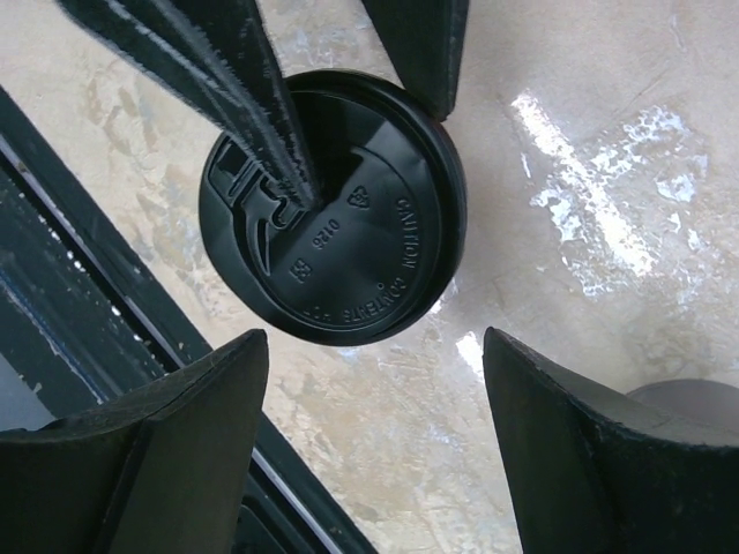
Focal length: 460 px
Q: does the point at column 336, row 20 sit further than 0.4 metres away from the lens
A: nope
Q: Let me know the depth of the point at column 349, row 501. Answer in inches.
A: Roughly 12.3 inches.
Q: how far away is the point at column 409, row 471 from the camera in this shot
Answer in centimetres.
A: 29.4 centimetres or so.
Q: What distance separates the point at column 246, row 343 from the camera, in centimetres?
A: Roughly 12.6 centimetres from the viewpoint.
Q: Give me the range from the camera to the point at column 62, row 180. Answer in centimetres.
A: I'd estimate 30.6 centimetres.
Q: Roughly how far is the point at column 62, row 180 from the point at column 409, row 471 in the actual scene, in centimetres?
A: Roughly 30.4 centimetres in a straight line.
